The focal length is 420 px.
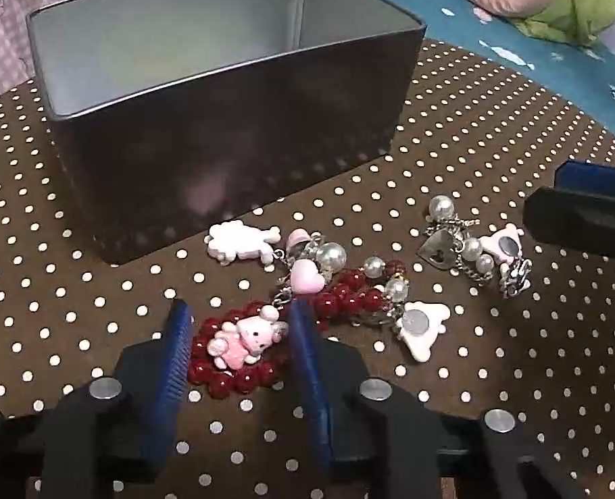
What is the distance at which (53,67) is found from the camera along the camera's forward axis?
0.148m

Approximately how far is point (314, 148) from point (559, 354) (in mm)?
134

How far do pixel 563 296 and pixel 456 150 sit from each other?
94 millimetres

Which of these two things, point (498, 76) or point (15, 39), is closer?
point (498, 76)

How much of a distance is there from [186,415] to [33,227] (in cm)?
10.1

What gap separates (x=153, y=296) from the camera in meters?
0.139

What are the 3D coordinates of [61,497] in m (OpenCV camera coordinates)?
(-0.034, 0.038, 0.046)

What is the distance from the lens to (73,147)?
0.316 ft

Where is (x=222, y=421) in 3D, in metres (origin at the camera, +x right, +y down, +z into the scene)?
(-0.024, 0.053, 0.119)

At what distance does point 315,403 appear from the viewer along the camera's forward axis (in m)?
0.079

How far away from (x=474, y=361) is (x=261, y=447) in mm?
81

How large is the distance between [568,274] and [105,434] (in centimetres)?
19.4

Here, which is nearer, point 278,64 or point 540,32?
point 278,64

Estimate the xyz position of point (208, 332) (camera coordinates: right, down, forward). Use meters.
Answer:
(-0.032, 0.027, 0.132)

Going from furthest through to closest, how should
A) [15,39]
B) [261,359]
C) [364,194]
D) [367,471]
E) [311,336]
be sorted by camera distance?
[15,39]
[364,194]
[261,359]
[311,336]
[367,471]

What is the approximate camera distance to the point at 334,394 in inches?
3.19

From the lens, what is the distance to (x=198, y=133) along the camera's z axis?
0.390 ft

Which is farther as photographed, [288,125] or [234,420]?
[288,125]

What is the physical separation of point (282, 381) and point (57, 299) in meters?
0.085

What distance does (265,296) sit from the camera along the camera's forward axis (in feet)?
0.480

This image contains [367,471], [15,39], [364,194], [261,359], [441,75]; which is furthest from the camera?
[15,39]

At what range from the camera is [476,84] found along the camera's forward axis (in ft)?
0.843

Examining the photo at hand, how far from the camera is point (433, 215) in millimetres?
173
